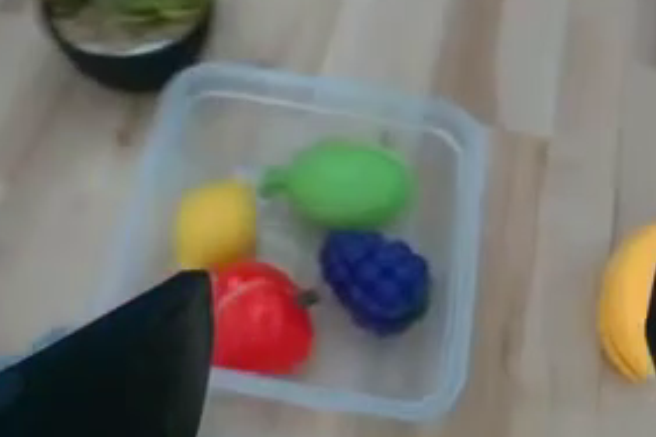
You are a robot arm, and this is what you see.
If you cut the photo vertically between the banana @ <624, 333> and the lemon @ <212, 219>, would the lemon @ <212, 219> be on the right-hand piece?
No
If a bug swapped left and right in a detector, which object would it wrongly call the right one, the red fruit @ <264, 324> or the banana @ <624, 333>?
The red fruit
Would tapping the lemon @ <212, 219> from the right move it closer to the middle of the image?
No
